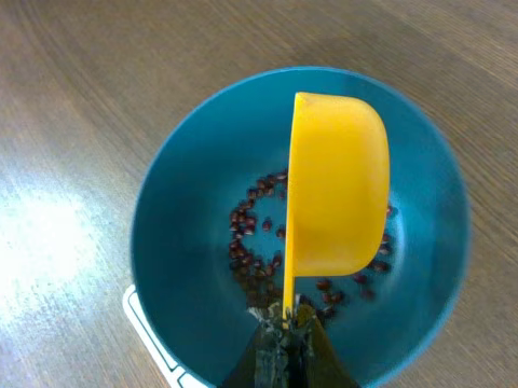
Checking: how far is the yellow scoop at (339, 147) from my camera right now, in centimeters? 10.8 centimeters from the camera.
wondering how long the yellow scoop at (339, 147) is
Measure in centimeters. 5.9 centimeters end to end.
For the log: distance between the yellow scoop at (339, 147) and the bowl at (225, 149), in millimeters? I get 132 millimeters.
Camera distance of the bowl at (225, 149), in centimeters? 22.6 centimeters or so.
